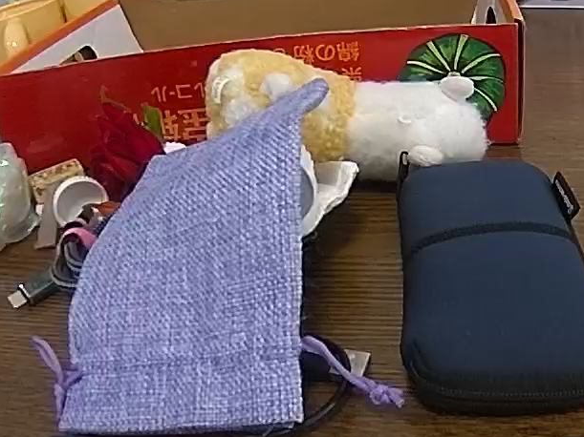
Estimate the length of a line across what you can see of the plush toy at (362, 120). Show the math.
True span ≈ 13.1 cm
Edges: (204, 100), (486, 136)
Span in the image = √((486 − 204)² + (136 − 100)²) = 284 px
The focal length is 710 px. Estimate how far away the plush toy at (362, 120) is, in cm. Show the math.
Distance from the camera = focal length × true span / span in the image = 710 × 13.1 / 284 = 32.8 cm
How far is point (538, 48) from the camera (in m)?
0.545
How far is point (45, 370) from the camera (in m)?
0.273
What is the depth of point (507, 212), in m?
0.269
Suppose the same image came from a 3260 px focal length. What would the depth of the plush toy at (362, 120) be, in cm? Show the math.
Distance from the camera = focal length × true span / span in the image = 3260 × 13.1 / 284 = 150.4 cm
